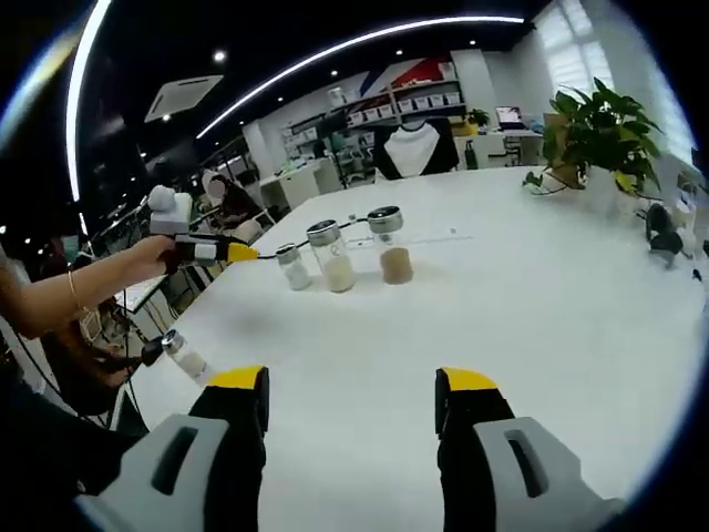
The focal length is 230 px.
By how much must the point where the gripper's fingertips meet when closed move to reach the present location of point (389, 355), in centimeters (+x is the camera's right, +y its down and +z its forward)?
(3.6, 5.8, 14.9)

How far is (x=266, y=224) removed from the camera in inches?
89.83

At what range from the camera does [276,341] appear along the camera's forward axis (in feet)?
1.17

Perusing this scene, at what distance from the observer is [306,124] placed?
4.64m

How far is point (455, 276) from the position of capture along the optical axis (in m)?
0.36

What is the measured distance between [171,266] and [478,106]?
5.01m

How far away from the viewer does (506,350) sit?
0.22 meters

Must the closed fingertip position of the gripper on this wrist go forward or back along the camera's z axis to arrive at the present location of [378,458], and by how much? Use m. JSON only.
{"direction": "forward", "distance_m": 0.040}

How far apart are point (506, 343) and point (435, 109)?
15.814 feet

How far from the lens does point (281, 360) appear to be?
12.47 inches

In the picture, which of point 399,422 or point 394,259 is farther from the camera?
point 394,259

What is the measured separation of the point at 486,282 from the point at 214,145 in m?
6.25

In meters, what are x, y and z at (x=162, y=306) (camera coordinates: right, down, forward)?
(-1.438, 0.311, 1.325)

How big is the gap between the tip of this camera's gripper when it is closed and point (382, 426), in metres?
0.13

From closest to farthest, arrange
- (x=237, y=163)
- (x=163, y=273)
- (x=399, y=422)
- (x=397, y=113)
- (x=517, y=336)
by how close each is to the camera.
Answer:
(x=399, y=422)
(x=517, y=336)
(x=163, y=273)
(x=397, y=113)
(x=237, y=163)

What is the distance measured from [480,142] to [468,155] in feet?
0.91

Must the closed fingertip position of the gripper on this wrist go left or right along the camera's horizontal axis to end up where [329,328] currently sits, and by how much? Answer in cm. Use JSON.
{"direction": "left", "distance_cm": 4.5}

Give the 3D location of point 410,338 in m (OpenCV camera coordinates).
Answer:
(0.077, 0.096, 0.289)

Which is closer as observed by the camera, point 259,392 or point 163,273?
point 259,392

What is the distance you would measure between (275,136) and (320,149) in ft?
4.22

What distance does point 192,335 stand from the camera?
44.0 centimetres

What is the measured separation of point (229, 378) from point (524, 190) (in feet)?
2.67

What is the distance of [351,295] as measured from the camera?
1.325 feet

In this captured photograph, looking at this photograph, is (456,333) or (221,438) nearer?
(221,438)

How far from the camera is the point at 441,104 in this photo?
3.48 m

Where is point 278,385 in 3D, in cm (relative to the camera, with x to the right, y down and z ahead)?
(-10.0, 16.4, 28.0)

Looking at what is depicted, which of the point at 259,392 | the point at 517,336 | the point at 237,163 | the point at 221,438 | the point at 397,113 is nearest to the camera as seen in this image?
the point at 221,438
